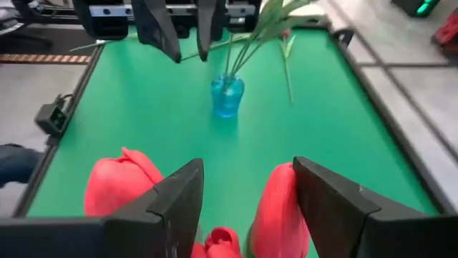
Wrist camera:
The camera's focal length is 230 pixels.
Along where the gripper points, the separation between its tips and the blue vase at [227, 87] is 38.2 centimetres.
The lateral offset of the blue vase at [227, 87] from the gripper fingertips is 1.2 centimetres to the left.
